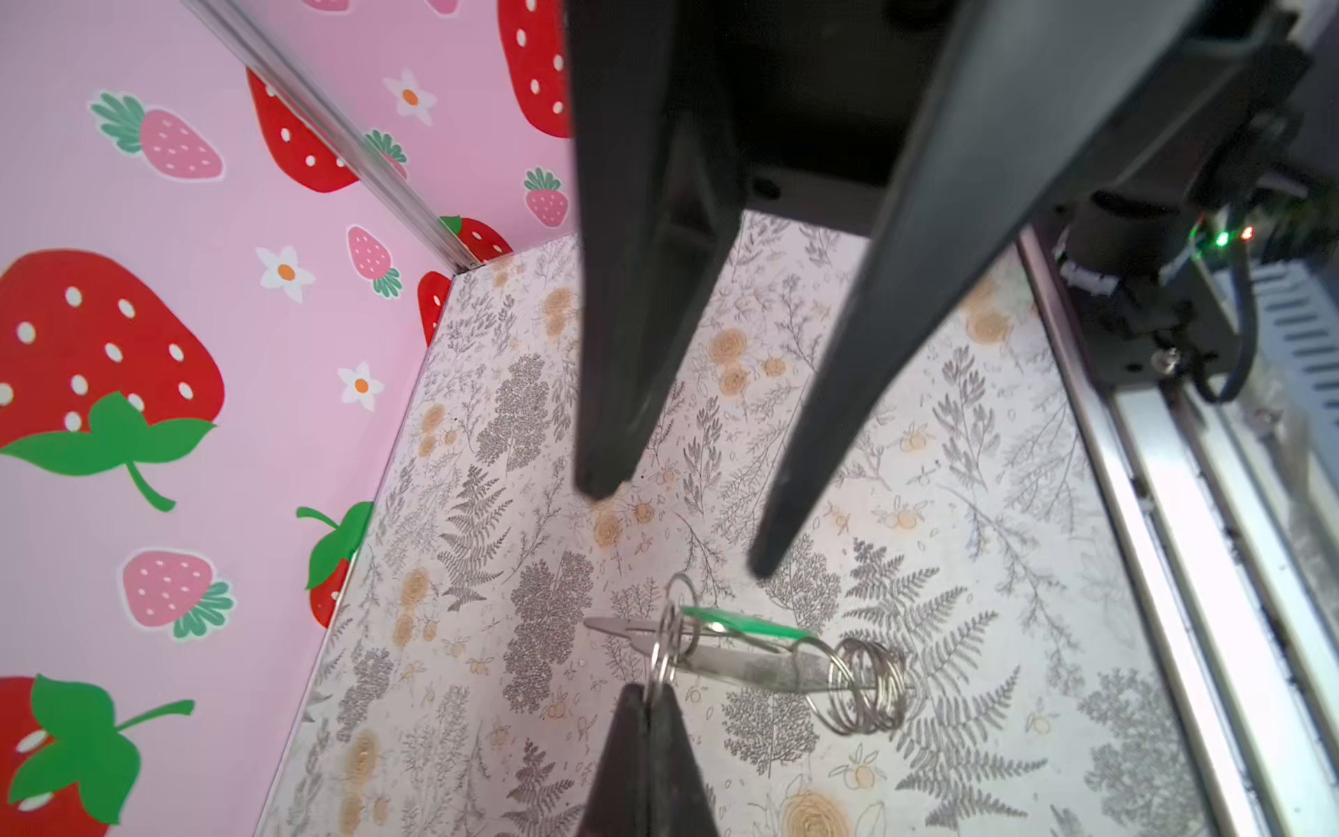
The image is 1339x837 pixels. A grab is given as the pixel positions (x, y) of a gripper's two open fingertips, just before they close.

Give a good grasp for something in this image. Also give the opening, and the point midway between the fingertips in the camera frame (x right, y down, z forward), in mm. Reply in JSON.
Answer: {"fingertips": [[794, 715], [803, 612]], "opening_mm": 61, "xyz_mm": [103, 143, 321]}

